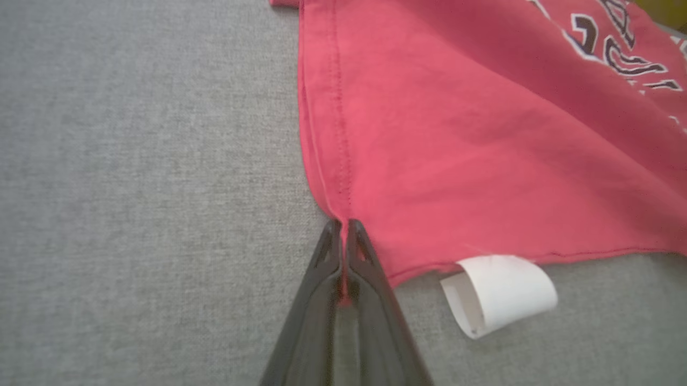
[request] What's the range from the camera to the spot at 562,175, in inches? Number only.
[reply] 5.0
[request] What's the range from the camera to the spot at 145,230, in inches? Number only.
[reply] 3.5
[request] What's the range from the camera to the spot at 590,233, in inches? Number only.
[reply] 4.8
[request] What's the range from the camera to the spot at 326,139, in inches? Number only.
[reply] 4.5
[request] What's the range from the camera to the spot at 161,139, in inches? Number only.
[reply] 4.0
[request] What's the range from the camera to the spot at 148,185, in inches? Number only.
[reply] 3.8
